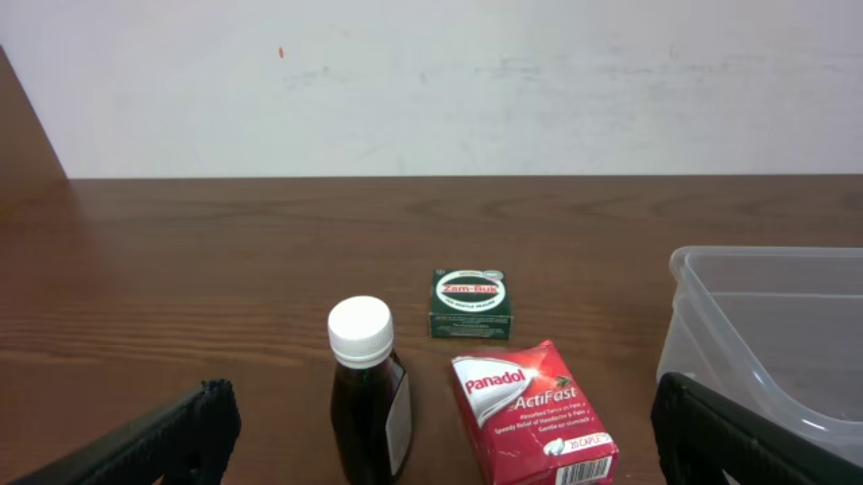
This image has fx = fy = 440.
**Question:** Would tapping the container at (765, 332) from the left move it closer to the middle of the image?
[a] yes
[b] no
**Answer:** b

**Question:** If the camera image were mistakenly flipped horizontally, would the red Panadol packet at (544, 445) appear to the right or left of the gripper?
[a] right
[b] left
**Answer:** b

**Question:** Moving the container at (765, 332) which way, right or left, would make it less off-centre in the picture?
[a] right
[b] left
**Answer:** b

